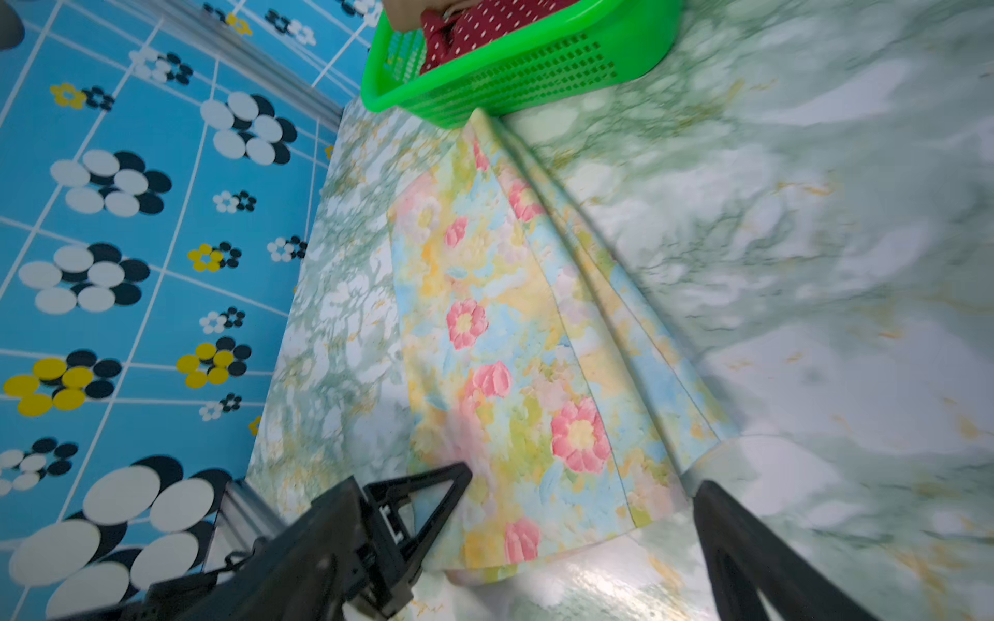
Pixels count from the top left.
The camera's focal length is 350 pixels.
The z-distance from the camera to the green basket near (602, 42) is 252 mm.
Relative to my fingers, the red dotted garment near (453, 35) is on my left.
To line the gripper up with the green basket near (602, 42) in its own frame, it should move 59 mm right and 134 mm up.
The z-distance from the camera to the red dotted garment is 341 mm.
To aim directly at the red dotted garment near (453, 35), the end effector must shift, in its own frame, up.
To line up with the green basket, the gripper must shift right.
